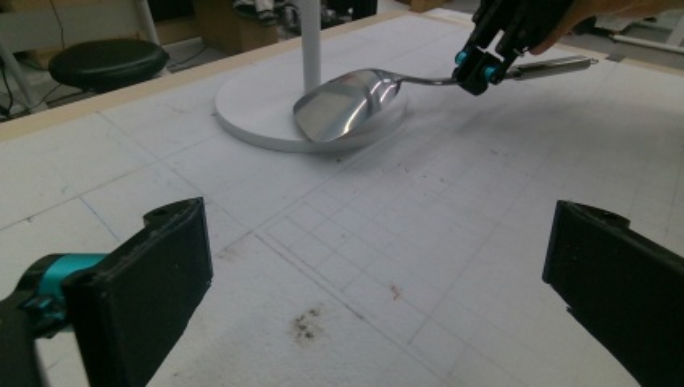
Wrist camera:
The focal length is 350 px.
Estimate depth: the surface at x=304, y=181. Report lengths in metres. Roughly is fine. 0.28 m
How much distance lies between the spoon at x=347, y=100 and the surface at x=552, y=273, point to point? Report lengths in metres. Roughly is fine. 0.24 m
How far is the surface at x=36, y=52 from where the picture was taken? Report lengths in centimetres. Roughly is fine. 166 cm
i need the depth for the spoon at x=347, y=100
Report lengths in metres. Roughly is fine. 0.31 m
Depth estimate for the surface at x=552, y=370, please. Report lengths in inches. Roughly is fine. 7 in
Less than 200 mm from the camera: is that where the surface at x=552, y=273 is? Yes
